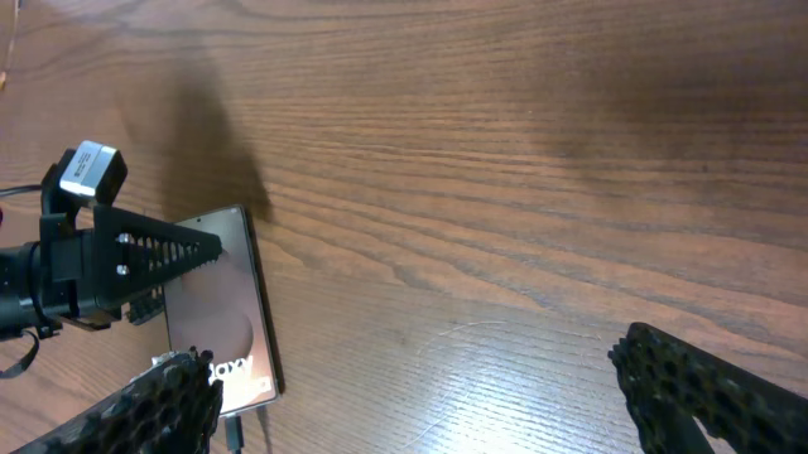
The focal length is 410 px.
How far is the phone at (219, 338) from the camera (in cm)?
33.9
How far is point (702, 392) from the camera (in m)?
0.069
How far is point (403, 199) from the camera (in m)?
0.282
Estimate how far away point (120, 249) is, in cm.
26.0
